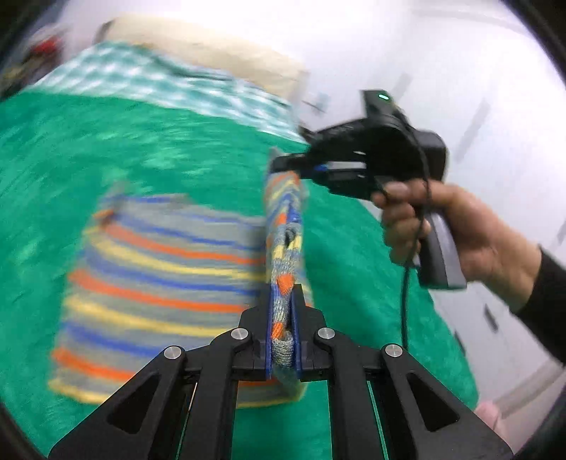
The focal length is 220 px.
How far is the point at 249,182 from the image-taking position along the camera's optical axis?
0.481 metres

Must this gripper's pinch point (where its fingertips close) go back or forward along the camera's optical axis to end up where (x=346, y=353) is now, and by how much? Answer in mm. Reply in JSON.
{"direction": "back", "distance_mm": 64}

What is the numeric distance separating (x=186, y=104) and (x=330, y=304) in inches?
40.64

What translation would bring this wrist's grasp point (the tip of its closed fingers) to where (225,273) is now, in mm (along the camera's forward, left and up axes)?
(134, 68, -16)

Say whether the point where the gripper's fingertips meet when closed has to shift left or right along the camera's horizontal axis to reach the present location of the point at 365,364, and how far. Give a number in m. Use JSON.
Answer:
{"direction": "right", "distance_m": 0.031}

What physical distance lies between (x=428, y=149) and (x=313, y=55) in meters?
1.764

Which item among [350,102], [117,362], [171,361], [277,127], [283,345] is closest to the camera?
[171,361]

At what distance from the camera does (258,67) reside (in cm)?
119.9

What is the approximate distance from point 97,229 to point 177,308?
0.509 ft

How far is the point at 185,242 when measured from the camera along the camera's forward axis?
272mm

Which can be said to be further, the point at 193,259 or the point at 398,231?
the point at 193,259

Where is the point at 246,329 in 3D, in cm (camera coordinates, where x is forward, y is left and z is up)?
(8.2, 1.4, -3.9)

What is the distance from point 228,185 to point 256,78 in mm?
1287

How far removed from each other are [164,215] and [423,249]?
0.326 metres

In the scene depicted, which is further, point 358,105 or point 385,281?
point 358,105

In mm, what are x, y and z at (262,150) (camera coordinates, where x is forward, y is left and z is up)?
(713, 58, 283)

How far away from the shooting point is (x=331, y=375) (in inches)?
2.41

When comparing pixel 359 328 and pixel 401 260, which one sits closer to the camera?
pixel 401 260

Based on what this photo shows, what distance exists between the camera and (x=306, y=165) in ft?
0.817

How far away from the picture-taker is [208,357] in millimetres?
62

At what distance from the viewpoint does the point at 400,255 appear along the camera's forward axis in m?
0.182

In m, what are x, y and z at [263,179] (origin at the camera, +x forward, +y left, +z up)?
(0.533, 0.039, 0.135)

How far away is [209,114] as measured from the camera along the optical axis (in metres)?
0.848

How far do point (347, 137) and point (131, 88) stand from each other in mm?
1152

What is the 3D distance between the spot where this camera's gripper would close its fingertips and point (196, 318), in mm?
124

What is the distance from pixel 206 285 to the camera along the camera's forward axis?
239 millimetres

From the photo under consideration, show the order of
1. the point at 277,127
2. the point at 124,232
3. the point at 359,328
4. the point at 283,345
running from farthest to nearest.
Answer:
the point at 277,127, the point at 359,328, the point at 124,232, the point at 283,345
